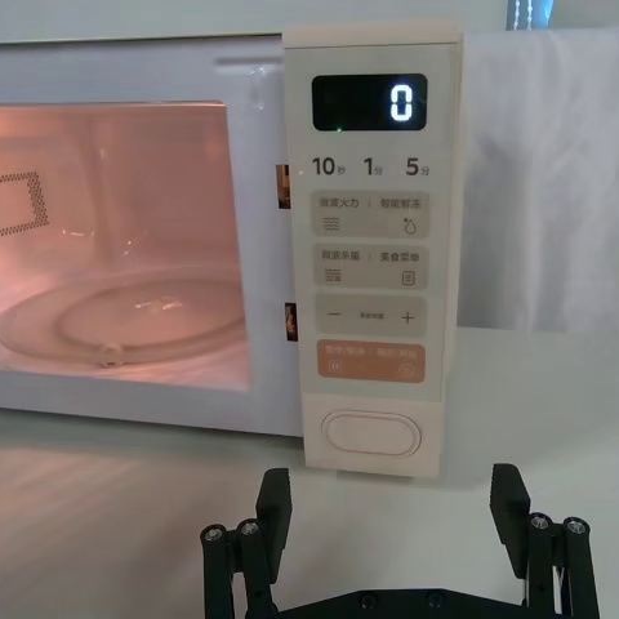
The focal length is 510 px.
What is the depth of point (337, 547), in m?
0.267
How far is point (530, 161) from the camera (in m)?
0.563
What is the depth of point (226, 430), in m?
0.361
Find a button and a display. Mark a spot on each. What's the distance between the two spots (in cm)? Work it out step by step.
Button: at (370, 435), depth: about 29.2 cm
Display: at (368, 103), depth: about 23.0 cm
Gap across the image: about 16.5 cm
Depth gap = 29.2 - 23.0 = 6.2 cm
Straight-line distance = sqrt(gap across the image^2 + depth gap^2) = sqrt(16.5^2 + 6.2^2) = 17.6 cm
